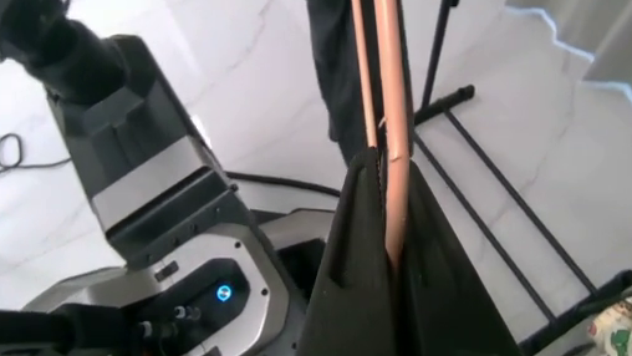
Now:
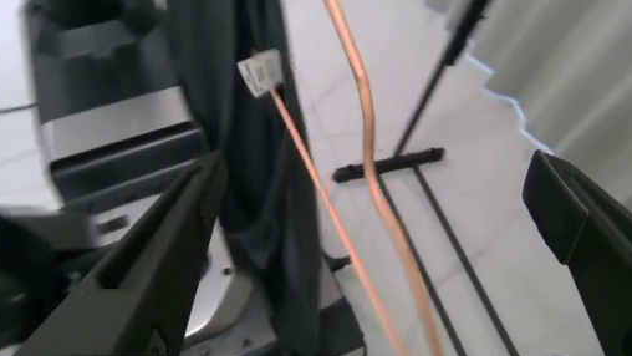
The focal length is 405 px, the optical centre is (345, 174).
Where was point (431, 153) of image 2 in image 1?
[460, 94]
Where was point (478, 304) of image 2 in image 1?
[536, 234]
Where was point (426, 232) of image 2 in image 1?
[470, 174]
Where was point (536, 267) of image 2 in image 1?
[592, 183]
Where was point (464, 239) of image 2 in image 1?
[511, 173]
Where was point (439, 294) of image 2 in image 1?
[495, 232]
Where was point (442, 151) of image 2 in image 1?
[471, 88]
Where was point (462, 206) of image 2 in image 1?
[503, 139]
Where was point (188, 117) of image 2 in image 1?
[203, 162]
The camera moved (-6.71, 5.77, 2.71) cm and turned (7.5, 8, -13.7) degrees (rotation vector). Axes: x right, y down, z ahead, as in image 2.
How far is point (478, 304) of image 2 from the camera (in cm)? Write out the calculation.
In image 1: (536, 234)
Lens distortion: small
With the camera's turn undone = (536, 234) rotated by (-7.5, -8, 13.7) degrees = (451, 321)
Parallax in x = 451 - 478 = -27 px
Pixels from centre = 451 - 345 = 106 px
Depth = (focal length * move right - pixels from centre * move ahead) / parallax = (405 * (-6.71) - 106 * 2.71) / (-27) = (-2717.55 - 287.26) / (-27) = -3004.81 / (-27) = 111.3 cm
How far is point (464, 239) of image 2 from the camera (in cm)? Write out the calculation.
In image 1: (511, 173)
Lens distortion: small
With the camera's turn undone = (511, 173) rotated by (-7.5, -8, 13.7) degrees = (440, 256)
Parallax in x = 440 - 464 = -24 px
Pixels from centre = 440 - 345 = 95 px
Depth = (focal length * move right - pixels from centre * move ahead) / parallax = (405 * (-6.71) - 95 * 2.71) / (-24) = (-2717.55 - 257.45) / (-24) = -2975 / (-24) = 124.0 cm
